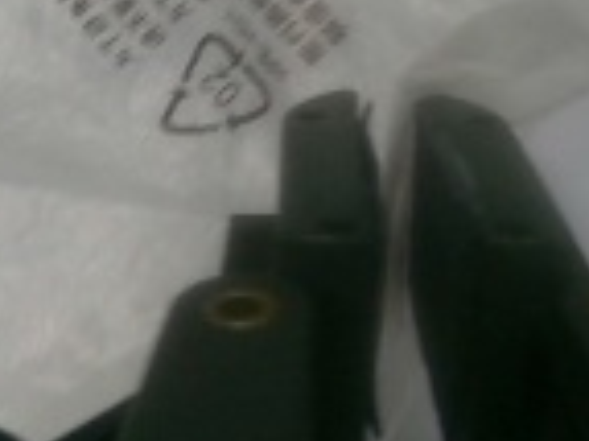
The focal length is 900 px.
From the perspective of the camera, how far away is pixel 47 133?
137mm

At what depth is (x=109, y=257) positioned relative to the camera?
0.121m

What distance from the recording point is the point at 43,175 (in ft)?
0.433

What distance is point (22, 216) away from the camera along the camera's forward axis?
127 mm

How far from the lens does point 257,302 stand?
74 mm

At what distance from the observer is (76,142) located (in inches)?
5.34
